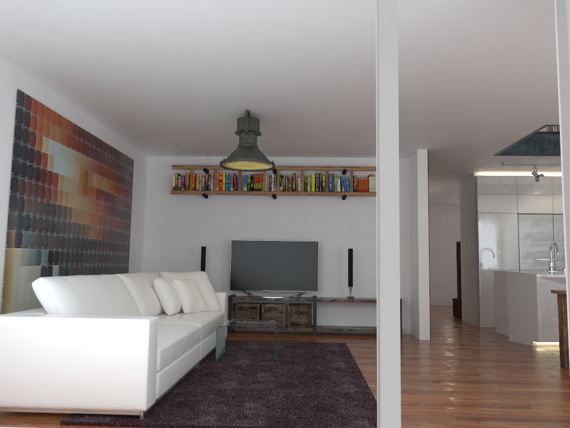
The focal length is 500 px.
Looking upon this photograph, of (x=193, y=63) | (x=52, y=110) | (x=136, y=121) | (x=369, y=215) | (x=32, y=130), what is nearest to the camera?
(x=193, y=63)

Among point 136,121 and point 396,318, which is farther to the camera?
point 136,121

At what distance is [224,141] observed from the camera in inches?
255

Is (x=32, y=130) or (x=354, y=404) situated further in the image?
(x=32, y=130)

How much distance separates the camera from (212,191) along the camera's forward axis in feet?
23.6

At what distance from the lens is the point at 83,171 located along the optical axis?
528 cm

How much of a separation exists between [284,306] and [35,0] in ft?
15.8

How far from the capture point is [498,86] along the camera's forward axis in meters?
4.36

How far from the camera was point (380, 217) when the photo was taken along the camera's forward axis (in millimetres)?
2243

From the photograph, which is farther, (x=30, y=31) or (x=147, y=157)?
(x=147, y=157)

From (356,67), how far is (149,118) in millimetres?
2548

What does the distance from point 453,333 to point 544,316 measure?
1.40 metres

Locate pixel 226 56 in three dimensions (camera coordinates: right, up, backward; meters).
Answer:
(-0.45, 1.20, -3.81)

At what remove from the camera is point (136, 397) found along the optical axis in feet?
9.62

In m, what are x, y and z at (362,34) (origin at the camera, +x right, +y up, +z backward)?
(0.53, 1.22, -3.41)

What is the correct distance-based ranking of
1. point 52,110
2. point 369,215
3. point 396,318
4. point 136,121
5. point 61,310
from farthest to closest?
1. point 369,215
2. point 136,121
3. point 52,110
4. point 61,310
5. point 396,318

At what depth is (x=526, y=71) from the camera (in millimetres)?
4014

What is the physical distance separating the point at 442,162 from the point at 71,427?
6241mm

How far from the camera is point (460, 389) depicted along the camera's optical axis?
3861mm

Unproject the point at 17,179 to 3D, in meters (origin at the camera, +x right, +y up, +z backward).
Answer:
(-2.18, 0.28, -4.07)

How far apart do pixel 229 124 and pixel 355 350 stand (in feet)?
9.51

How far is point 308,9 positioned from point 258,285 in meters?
4.53

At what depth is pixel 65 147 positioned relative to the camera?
4.87m
